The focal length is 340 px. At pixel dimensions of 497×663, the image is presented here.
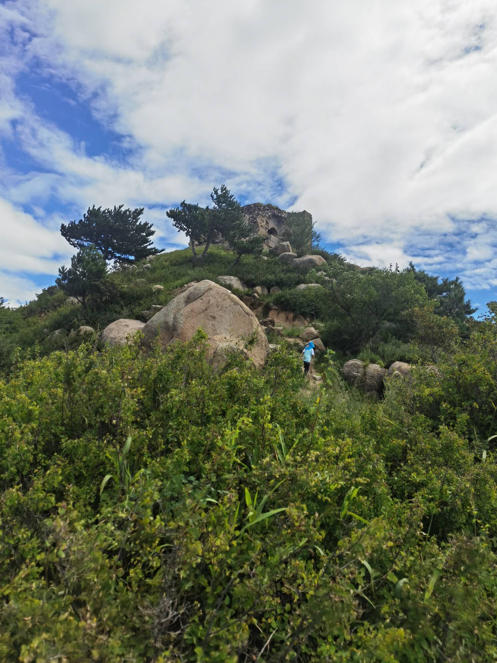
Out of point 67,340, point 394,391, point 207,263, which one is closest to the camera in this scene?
point 394,391

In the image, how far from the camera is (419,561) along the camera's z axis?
2024mm

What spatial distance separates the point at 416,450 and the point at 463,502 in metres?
0.79

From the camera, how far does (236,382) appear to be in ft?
12.6

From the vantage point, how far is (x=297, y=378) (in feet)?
15.2

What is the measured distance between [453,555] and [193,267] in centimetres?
2892

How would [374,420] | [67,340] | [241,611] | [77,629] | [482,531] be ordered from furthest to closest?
[67,340] > [374,420] > [482,531] > [241,611] > [77,629]

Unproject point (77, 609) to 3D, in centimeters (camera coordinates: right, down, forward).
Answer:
(-77, 125, 147)

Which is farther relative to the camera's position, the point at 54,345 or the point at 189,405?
the point at 54,345

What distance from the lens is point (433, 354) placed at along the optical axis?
11.6 metres

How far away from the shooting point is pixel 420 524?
2.21m

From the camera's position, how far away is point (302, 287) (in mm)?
24666

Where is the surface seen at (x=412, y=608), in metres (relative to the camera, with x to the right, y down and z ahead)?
(0.84, 1.42, 1.68)

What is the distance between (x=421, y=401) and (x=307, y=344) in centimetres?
966

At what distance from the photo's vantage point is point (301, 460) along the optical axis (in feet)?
8.17

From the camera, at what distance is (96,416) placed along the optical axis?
9.84 ft

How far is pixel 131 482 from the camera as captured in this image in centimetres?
221

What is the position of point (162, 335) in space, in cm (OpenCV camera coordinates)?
(-281, 12, 1108)

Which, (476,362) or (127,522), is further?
(476,362)

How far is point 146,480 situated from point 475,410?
191 inches

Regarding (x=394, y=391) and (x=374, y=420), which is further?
(x=394, y=391)

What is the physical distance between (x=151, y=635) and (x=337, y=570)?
897 millimetres

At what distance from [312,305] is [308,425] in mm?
18687
